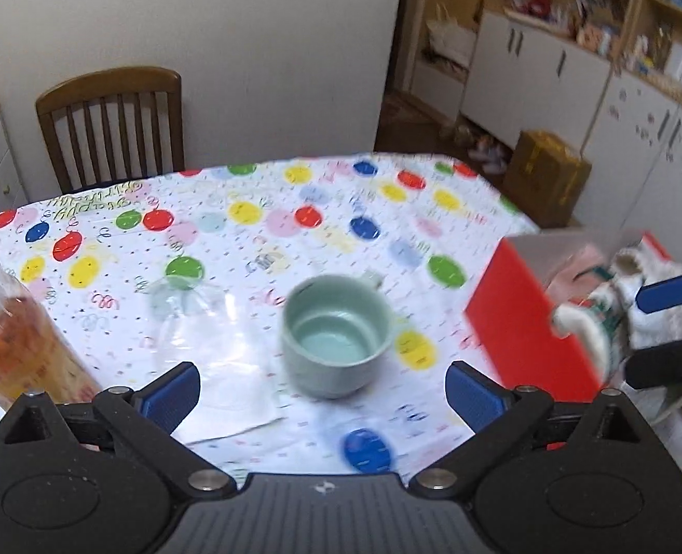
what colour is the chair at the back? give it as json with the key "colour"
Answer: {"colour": "brown"}
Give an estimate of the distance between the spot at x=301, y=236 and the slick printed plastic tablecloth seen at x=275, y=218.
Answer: I get 1.8 inches.
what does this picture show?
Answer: a robot gripper is facing a table with a pale green mug on a balloon-print tablecloth, with a red box off to the right.
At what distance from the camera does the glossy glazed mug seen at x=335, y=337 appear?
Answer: I'd estimate 13.2 inches.
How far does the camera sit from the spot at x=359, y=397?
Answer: It's about 12.5 inches away.
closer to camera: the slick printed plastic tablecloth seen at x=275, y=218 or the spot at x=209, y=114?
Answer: The slick printed plastic tablecloth seen at x=275, y=218, it seems.
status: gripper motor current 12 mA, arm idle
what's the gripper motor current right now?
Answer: the gripper motor current is 12 mA.
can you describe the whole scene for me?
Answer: a table covered in a white cloth with colourful balloons holds a pale green mug, a piece of clear plastic and an open red box with fabric-like things in it. behind it there's a wooden chair against a plain wall, plus white cabinets and a brown cardboard box on the right. black gripper fingers with blue pads show along the bottom.
